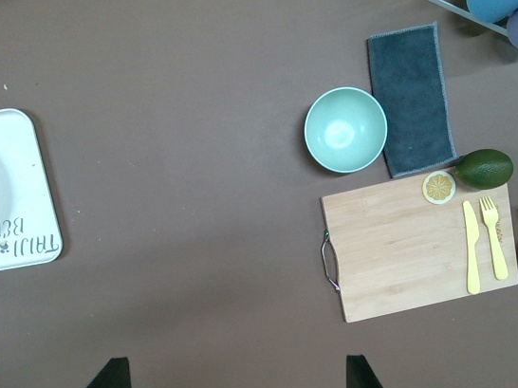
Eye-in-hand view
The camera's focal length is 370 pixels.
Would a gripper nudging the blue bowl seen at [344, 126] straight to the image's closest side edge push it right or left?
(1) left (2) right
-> (2)
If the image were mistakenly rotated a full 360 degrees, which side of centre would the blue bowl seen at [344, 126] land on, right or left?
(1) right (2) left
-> (1)
